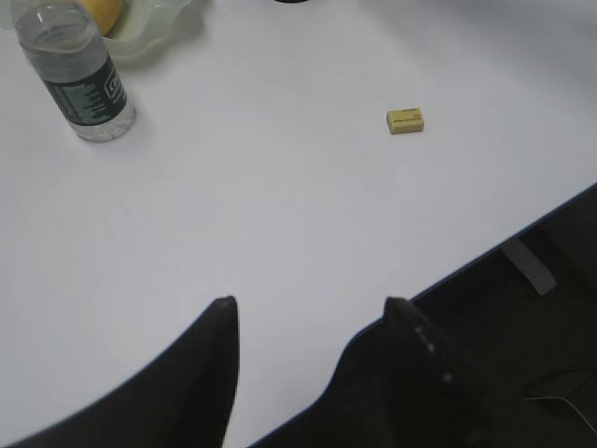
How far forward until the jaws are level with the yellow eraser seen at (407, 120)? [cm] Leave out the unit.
34.2
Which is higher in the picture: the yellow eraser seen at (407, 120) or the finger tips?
the yellow eraser seen at (407, 120)
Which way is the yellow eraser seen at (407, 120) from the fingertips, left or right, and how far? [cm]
right by 9.9
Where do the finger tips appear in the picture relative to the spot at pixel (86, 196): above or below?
below
